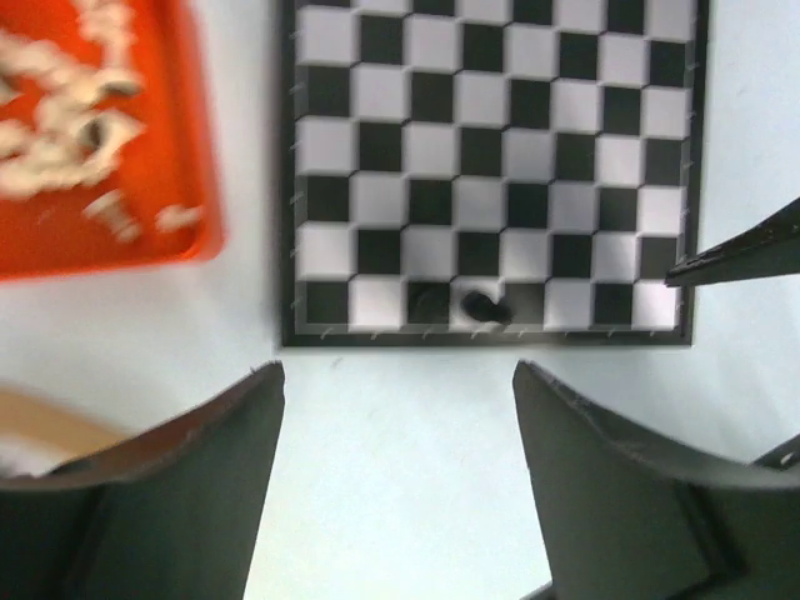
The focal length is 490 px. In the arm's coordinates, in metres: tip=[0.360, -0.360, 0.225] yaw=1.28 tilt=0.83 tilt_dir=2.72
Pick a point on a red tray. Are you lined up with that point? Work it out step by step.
Red tray: at (48, 238)
Going straight down, the gripper lands at: (361, 313)
Offset right in the image ≈ -0.208 m
Offset up in the image ≈ 0.052 m
Image right, in the arm's axes = (cos(yaw), sin(yaw)) = (cos(1.28), sin(1.28)) = (0.287, 0.958)
Image up, in the arm's axes = (-sin(yaw), cos(yaw)) = (-0.958, 0.287)
Move = offset right × image right + offset up × image up = -0.208 × (0.287, 0.958) + 0.052 × (-0.958, 0.287) = (-0.110, -0.184) m
Target = tip + move = (0.360, -0.360) + (-0.110, -0.184) = (0.250, -0.544) m
Distance to move = √((-0.110)² + (-0.184)²) = 0.214 m
Lined up (within 0.02 m)? 0.214 ≥ 0.02, so no
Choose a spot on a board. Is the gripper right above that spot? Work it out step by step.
Board: at (501, 149)
Going straight down, the gripper lands at: (361, 313)
Offset right in the image ≈ 0.100 m
Offset up in the image ≈ 0.115 m
Image right, in the arm's axes = (cos(yaw), sin(yaw)) = (cos(1.28), sin(1.28)) = (0.287, 0.958)
Image up, in the arm's axes = (-sin(yaw), cos(yaw)) = (-0.958, 0.287)
Move = offset right × image right + offset up × image up = 0.100 × (0.287, 0.958) + 0.115 × (-0.958, 0.287) = (-0.081, 0.129) m
Target = tip + move = (0.360, -0.360) + (-0.081, 0.129) = (0.279, -0.231) m
Distance to move = √((-0.081)² + 0.129²) = 0.152 m
Lined up (within 0.02 m)? 0.152 ≥ 0.02, so no
